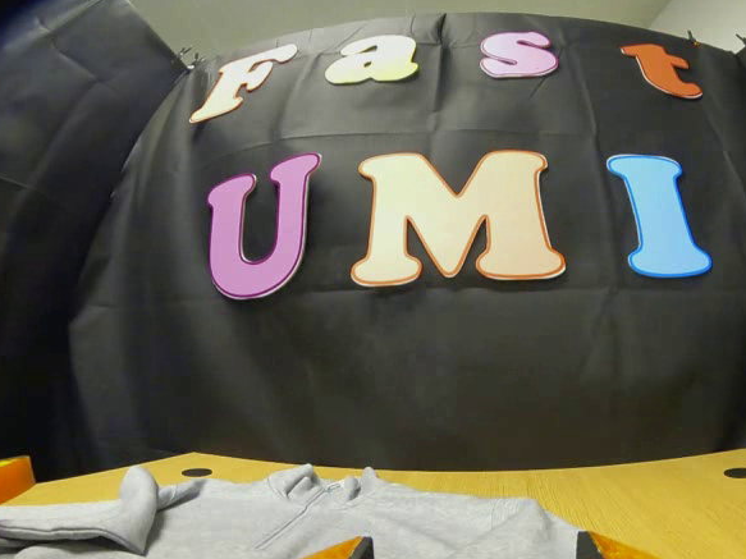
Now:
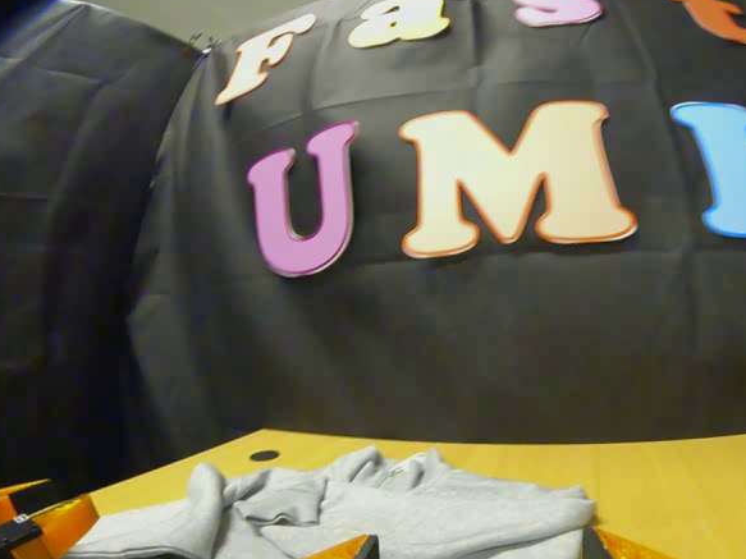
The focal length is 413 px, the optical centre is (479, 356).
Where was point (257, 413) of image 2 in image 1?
[188, 435]
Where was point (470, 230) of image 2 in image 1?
[414, 264]
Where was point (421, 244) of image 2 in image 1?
[367, 274]
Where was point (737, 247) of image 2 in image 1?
[658, 286]
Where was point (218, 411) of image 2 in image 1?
[148, 430]
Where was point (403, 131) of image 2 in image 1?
[361, 167]
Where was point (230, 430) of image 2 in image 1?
[159, 451]
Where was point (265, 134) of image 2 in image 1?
[231, 158]
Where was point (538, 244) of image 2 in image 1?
[475, 280]
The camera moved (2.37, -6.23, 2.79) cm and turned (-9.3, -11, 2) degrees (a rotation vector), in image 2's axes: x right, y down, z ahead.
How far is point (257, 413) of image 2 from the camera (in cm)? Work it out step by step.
Same point in image 1: (188, 435)
Lens distortion: too large to triangulate
Depth by eye ≈ 86.0 cm
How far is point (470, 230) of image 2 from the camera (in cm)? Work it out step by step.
Same point in image 1: (414, 264)
Lens distortion: too large to triangulate
Depth by eye ≈ 67.5 cm
